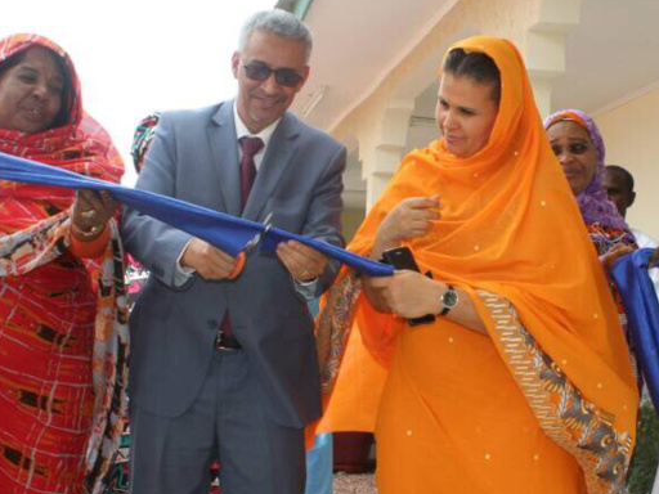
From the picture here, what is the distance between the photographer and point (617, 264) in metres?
2.90

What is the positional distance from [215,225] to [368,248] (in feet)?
1.49

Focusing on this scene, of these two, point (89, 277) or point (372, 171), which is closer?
point (89, 277)

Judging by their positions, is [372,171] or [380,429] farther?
[372,171]

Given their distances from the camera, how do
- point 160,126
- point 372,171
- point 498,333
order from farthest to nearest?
1. point 372,171
2. point 160,126
3. point 498,333

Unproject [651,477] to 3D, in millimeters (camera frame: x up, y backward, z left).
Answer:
(-854, -3414, -1189)

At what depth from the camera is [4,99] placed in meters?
2.79

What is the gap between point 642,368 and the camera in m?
2.86

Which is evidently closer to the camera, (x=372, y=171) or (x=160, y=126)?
(x=160, y=126)

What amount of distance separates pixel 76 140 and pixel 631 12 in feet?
20.1

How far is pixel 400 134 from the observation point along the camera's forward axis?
10479 millimetres

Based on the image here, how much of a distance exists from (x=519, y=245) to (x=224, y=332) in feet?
2.69

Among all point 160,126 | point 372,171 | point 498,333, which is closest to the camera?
point 498,333

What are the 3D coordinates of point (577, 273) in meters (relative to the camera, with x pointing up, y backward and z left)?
(-0.07, -2.50, -0.66)

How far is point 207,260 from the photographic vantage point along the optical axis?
7.92ft

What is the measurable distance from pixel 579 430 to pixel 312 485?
261 cm

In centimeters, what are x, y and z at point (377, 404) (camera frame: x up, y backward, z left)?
(-47, -282, -14)

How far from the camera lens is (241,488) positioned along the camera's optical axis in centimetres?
258

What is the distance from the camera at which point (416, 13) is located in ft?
28.4

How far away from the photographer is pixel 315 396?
267 centimetres

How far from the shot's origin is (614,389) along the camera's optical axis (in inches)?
97.6

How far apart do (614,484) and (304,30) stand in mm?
1497

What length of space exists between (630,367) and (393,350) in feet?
2.23
